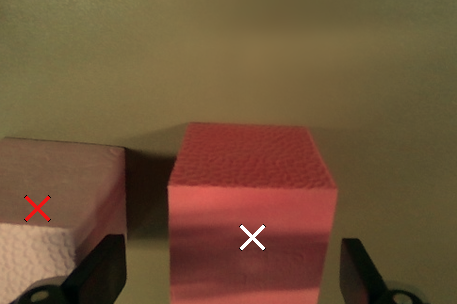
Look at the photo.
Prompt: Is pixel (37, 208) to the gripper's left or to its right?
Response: Left

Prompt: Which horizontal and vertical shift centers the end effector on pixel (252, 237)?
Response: 0.9 cm right, 2.1 cm up

